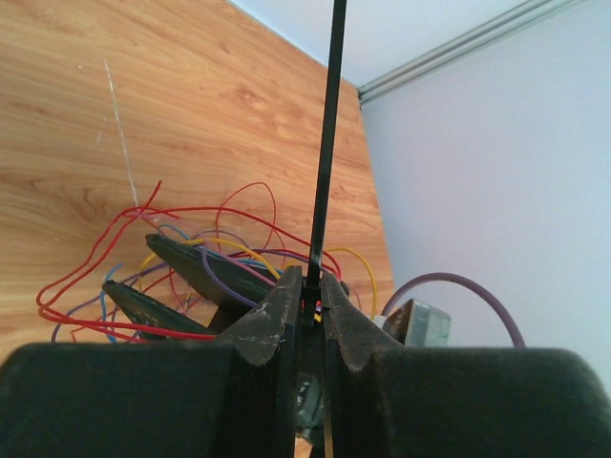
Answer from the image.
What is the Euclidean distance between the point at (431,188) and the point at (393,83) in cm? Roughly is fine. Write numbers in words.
twenty-seven centimetres
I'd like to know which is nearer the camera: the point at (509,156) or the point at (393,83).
the point at (509,156)
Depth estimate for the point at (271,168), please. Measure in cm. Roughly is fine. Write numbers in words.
fifty-five centimetres
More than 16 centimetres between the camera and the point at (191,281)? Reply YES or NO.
YES
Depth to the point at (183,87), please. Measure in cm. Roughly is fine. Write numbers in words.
forty-five centimetres
